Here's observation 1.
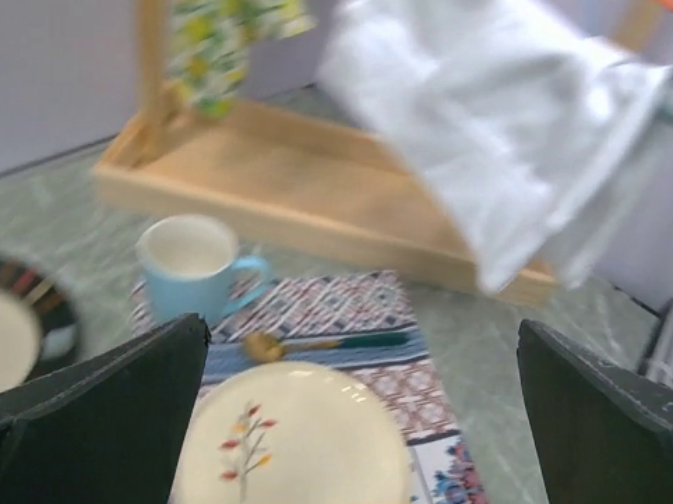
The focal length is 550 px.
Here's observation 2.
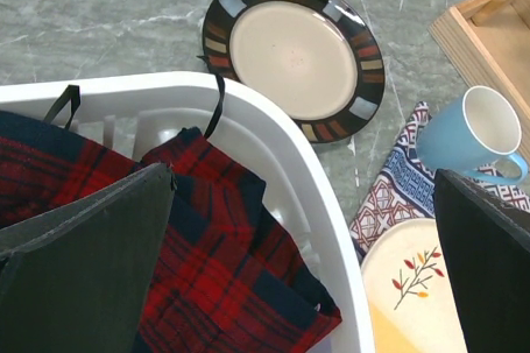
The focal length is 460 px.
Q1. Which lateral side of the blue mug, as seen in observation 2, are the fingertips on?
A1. left

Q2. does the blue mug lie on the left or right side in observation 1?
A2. left

